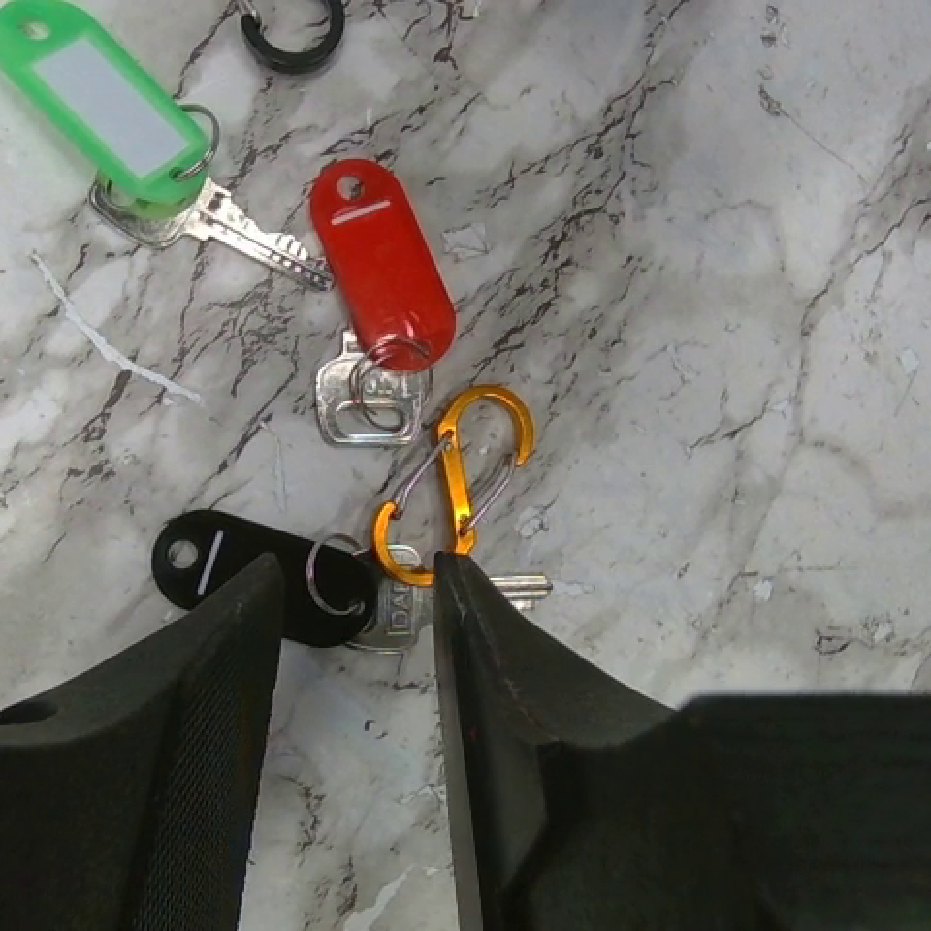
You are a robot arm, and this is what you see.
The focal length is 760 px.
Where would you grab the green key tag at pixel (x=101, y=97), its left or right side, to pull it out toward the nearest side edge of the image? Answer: Left
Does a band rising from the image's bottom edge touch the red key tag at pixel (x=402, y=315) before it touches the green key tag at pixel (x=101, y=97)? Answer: Yes
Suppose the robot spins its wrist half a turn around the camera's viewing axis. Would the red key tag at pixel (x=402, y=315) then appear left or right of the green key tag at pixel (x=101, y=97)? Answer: Left
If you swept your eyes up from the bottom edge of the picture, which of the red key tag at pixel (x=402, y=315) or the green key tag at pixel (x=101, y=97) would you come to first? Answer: The red key tag
